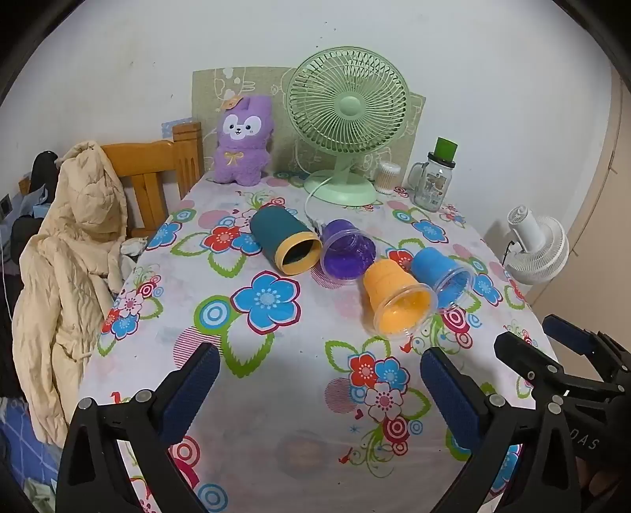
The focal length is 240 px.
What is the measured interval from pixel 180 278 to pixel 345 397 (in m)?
0.257

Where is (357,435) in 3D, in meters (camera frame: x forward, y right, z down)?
(0.189, 0.037, 0.148)

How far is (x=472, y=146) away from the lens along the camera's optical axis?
1.845ft

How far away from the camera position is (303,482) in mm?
150

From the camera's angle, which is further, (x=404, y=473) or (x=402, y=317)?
(x=402, y=317)

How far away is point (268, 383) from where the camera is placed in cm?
21.8

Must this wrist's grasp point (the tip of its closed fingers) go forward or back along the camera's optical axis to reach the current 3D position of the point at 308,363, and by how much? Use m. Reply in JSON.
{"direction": "forward", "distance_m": 0.109}

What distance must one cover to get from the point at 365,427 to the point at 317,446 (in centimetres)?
4.9

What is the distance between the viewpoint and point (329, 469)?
162 mm

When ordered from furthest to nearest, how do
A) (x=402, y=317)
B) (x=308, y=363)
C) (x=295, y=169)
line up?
(x=295, y=169)
(x=402, y=317)
(x=308, y=363)

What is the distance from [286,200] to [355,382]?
0.385 m

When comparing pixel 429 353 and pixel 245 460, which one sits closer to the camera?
pixel 429 353

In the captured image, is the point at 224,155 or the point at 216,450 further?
the point at 224,155

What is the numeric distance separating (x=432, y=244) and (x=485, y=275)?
5.07 inches

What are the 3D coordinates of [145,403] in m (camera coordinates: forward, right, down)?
(0.059, -0.059, 0.044)

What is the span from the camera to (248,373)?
22.2cm

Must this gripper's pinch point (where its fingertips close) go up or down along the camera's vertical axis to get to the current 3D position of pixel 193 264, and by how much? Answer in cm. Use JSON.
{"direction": "up", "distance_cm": 5.0}

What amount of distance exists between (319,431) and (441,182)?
56.9 centimetres

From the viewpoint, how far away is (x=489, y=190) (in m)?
0.665

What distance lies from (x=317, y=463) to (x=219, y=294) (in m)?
0.223

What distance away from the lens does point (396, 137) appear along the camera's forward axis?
390mm

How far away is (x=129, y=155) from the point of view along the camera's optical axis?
1.503ft

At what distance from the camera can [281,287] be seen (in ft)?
1.020

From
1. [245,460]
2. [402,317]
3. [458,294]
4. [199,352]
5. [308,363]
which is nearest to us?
[199,352]

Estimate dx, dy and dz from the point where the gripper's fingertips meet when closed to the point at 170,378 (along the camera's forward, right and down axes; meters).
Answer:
(-0.054, -0.057, 0.005)

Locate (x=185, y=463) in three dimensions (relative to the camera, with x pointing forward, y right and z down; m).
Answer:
(0.141, -0.117, 0.166)

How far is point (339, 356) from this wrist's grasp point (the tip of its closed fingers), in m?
0.132
